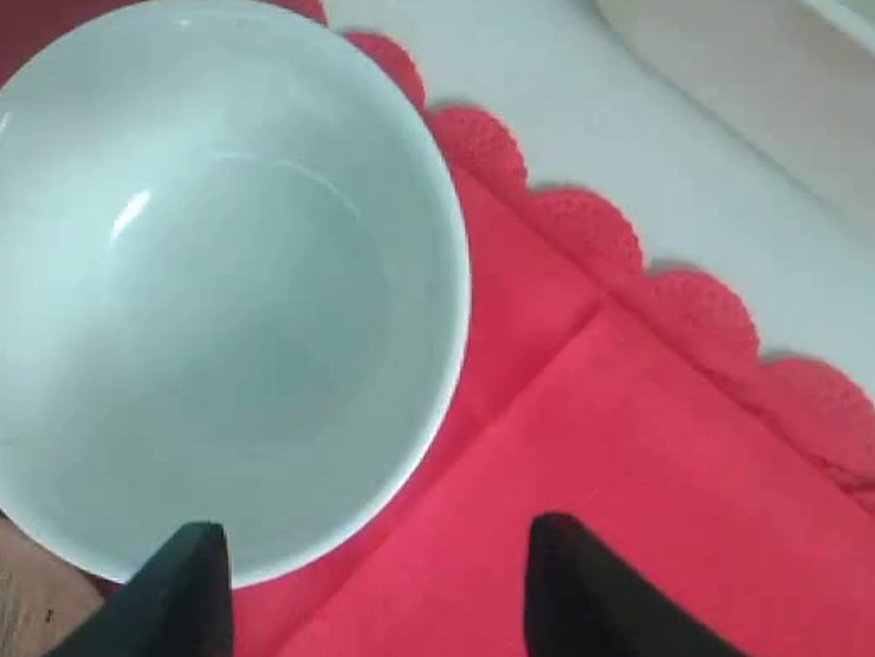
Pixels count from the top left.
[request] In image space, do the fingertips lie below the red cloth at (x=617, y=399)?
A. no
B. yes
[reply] B
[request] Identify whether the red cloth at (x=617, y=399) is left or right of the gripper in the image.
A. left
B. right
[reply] B
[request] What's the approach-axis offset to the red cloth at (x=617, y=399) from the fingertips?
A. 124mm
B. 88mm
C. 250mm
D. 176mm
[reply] B
